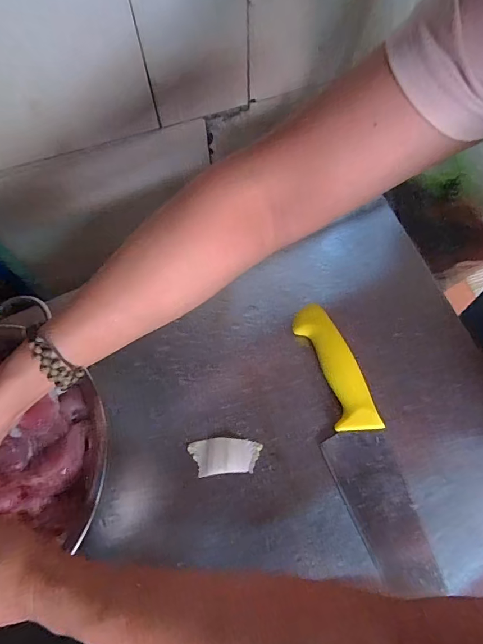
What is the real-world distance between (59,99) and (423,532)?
1.948 feet

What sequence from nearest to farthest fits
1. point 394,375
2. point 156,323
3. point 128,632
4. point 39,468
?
point 128,632 → point 156,323 → point 39,468 → point 394,375

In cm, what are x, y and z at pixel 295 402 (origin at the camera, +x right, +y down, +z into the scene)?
(5.2, 7.9, 38.5)

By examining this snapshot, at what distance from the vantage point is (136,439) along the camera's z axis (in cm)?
39.3

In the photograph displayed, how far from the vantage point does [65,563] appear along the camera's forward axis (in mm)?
236

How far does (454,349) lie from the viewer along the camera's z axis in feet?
1.251

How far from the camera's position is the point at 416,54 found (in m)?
0.189

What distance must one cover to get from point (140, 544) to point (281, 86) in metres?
0.590

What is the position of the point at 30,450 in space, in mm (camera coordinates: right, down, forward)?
(-181, 110, 338)

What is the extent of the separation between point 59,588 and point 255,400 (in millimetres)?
218

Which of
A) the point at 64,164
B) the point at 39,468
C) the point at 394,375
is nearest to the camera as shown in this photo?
the point at 39,468

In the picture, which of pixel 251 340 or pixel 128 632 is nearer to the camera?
pixel 128 632

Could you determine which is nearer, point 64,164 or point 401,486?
point 401,486

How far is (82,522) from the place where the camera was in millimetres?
336

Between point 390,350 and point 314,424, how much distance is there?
104 millimetres

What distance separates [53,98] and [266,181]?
1.233ft

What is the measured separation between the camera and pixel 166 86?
1.662 ft

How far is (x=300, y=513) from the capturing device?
1.149ft

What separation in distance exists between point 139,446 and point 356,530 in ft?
0.703

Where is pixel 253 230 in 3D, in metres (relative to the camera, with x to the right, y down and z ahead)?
(0.007, -0.060, 0.256)

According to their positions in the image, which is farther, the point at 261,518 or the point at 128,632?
the point at 261,518

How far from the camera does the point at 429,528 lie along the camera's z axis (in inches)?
13.09

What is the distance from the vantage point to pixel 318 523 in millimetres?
345
